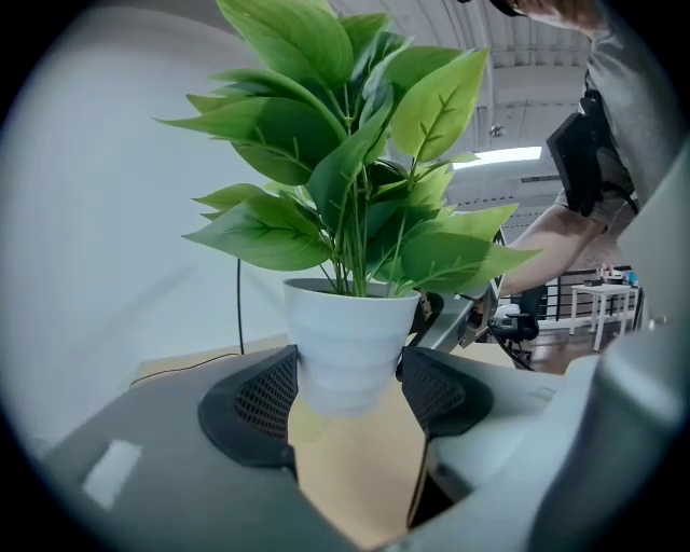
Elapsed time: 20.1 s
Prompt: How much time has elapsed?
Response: The elapsed time is 20.1 s.

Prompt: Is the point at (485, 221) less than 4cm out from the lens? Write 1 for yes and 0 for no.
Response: 0

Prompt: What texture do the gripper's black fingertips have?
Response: Their inner surfaces have a mesh-like grid texture.

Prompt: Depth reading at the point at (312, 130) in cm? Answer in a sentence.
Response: The point at (312, 130) has a depth from the camera of 6.1cm.

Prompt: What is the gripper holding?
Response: A potted leafy plant

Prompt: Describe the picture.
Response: A wrist-camera view shows a gripper around the white pot of a green leafy plant, with a white wall on the left and a person's arm and an indoor workspace on the right.

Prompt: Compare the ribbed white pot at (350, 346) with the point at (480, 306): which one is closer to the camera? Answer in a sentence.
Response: Between the ribbed white pot at (350, 346) and the point at (480, 306), the one more in the foreground is the ribbed white pot at (350, 346).

